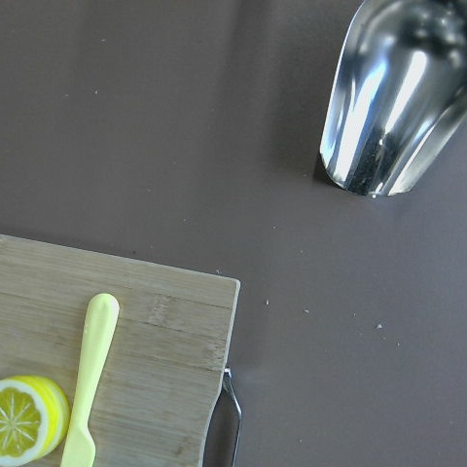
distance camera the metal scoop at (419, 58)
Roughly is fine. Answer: 31 cm.
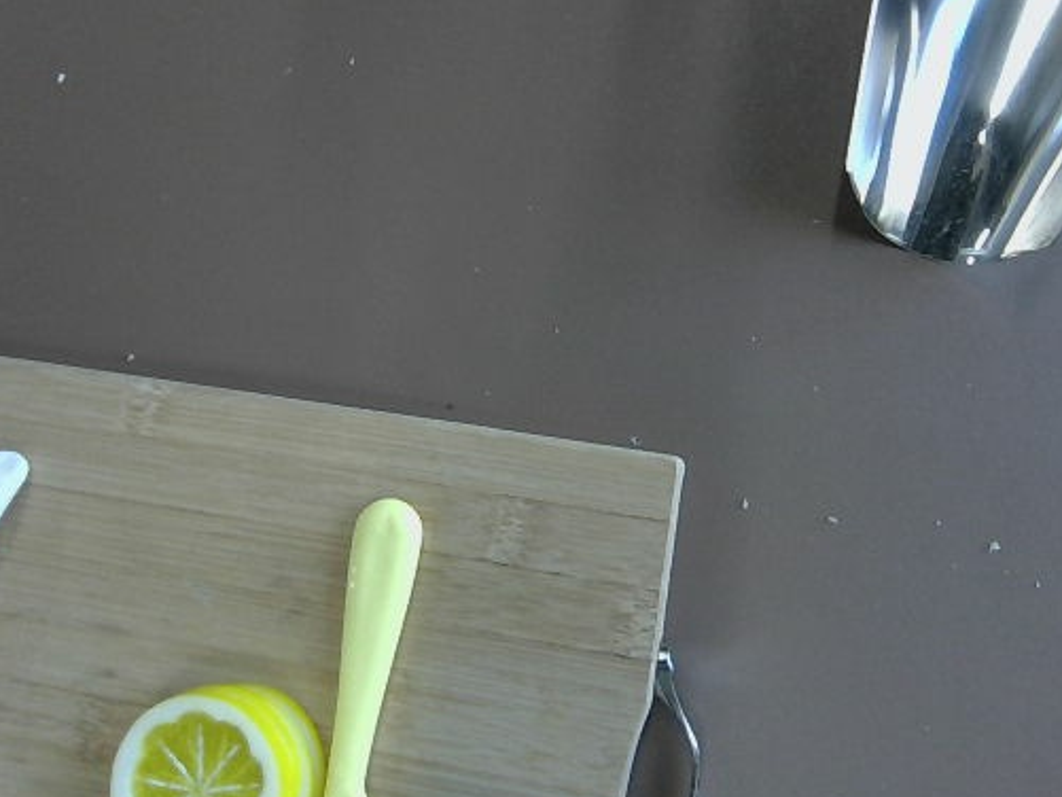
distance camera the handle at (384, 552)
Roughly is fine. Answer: 32 cm.
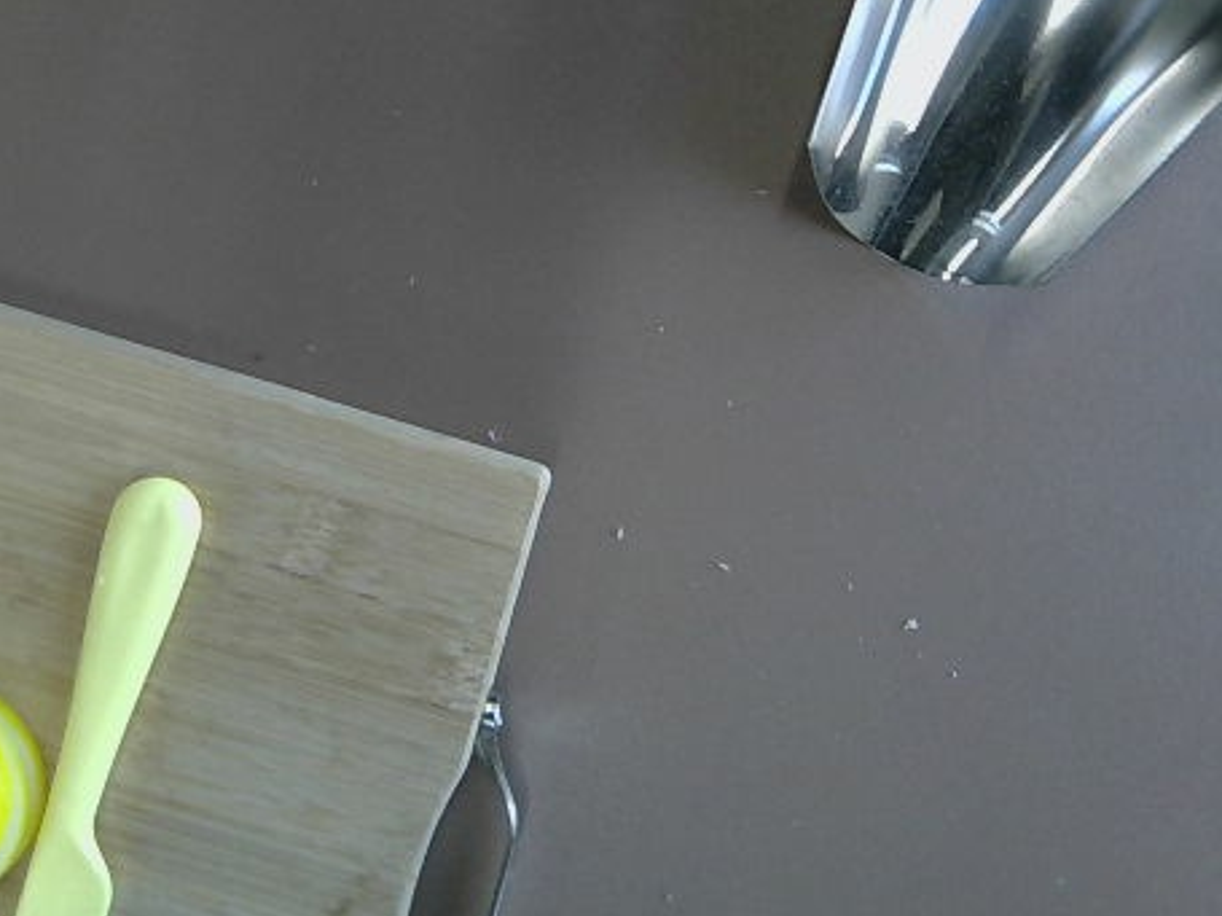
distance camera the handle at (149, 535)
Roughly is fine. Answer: 31 cm.
